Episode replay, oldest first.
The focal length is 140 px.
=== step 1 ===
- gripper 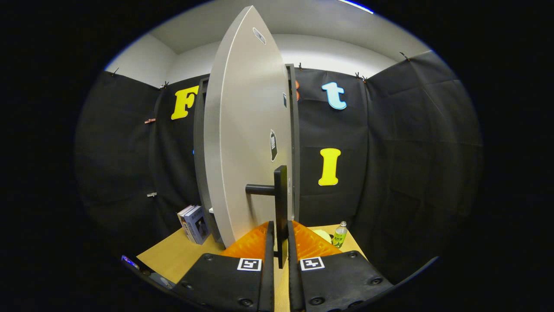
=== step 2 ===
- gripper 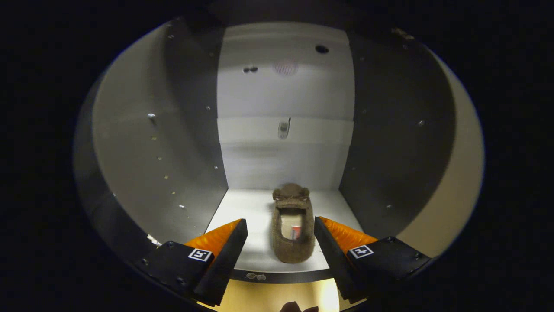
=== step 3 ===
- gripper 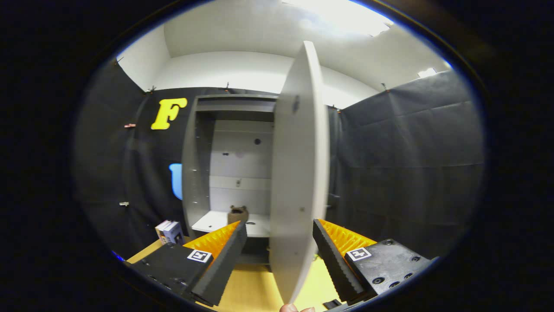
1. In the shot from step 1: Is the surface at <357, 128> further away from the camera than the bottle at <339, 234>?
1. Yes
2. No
1
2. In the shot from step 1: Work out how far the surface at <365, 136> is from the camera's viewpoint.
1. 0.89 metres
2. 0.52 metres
1
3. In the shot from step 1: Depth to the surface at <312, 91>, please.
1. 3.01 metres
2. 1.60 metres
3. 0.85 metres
3
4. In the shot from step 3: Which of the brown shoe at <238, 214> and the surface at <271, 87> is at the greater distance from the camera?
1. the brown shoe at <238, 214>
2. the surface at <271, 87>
2
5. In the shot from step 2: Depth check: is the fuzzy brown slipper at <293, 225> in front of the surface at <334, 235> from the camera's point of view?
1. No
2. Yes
1
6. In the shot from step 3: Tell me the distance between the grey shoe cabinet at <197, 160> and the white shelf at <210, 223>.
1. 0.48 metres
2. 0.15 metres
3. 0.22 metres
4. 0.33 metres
4
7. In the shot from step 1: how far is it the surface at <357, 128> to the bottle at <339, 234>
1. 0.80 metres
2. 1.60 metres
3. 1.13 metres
1
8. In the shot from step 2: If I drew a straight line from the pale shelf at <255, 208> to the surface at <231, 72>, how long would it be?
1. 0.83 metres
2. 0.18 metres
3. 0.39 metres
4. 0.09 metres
3
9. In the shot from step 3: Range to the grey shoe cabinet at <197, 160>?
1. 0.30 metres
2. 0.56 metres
2
